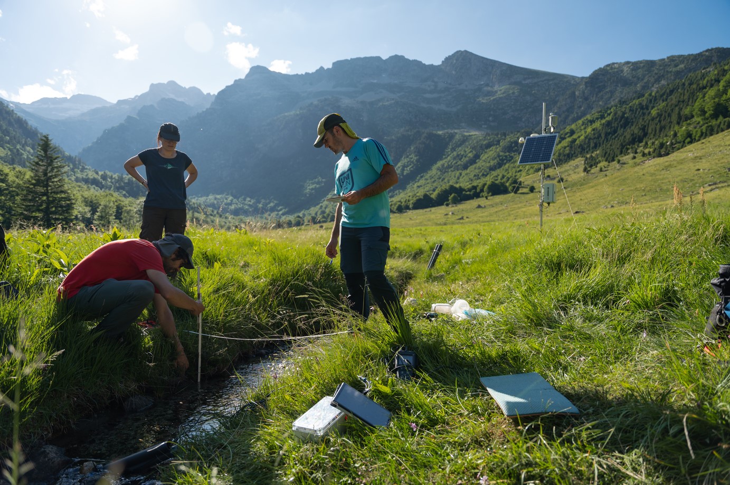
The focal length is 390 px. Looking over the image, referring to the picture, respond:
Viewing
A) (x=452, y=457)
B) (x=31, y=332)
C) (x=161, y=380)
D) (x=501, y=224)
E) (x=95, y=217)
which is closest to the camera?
(x=452, y=457)

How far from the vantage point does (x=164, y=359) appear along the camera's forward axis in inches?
166

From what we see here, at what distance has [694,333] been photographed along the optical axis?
117 inches

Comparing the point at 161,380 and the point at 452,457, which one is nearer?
the point at 452,457

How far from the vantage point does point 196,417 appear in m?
3.63

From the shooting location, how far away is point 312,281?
6754 mm

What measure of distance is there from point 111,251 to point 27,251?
246cm

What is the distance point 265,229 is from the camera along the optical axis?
10977 mm

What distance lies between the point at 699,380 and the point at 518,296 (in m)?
2.31

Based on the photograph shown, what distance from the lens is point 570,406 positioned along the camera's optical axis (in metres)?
2.28

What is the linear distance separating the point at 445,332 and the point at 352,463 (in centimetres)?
185

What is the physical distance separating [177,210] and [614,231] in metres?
6.46

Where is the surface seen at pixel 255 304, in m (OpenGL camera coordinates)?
(-1.61, -0.91, -5.81)

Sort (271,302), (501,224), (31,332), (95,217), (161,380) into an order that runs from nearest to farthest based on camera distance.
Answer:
(31,332) < (161,380) < (271,302) < (501,224) < (95,217)

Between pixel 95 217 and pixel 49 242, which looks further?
pixel 95 217

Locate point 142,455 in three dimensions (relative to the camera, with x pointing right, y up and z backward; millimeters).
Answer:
(-1616, -1547, -2854)

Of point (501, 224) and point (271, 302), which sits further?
point (501, 224)

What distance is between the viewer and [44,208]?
5878 cm

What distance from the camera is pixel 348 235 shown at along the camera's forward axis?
421cm

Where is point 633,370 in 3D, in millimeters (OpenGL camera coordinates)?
(1781, -850, -2607)

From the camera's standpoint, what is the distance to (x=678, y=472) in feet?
5.83

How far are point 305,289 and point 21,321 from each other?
4.30 metres

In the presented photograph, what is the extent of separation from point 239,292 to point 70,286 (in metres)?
2.30
